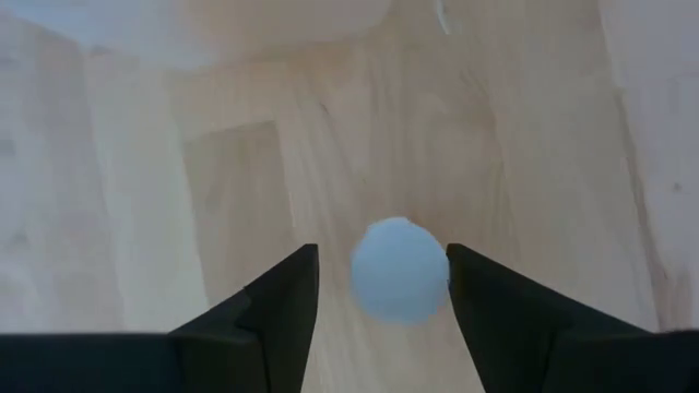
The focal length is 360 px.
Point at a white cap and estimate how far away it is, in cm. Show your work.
Position in the image: (400, 270)
Edge pixels: (351, 270), (449, 270)
Apparent size = 449 - 351 = 98 px
Real size ≈ 2.6 cm
Depth = focal length * real size / apparent size = 360 * 2.6 / 98 = 9.6 cm
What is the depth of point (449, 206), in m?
0.14
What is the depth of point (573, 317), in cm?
6.2
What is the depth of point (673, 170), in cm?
12.8
